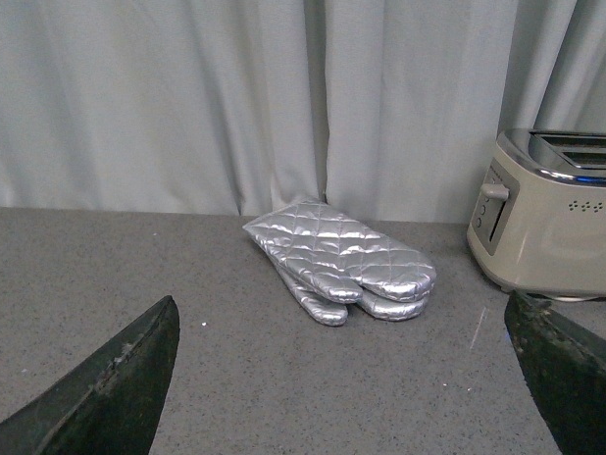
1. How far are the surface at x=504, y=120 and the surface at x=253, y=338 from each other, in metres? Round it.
0.49m.
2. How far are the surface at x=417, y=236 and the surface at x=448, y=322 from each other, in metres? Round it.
0.19m.
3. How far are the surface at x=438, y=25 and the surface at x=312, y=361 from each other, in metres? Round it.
0.46m.
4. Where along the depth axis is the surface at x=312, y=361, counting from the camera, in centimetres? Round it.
43cm.
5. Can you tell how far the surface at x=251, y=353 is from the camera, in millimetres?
436mm.
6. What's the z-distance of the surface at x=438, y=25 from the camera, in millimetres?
523mm.
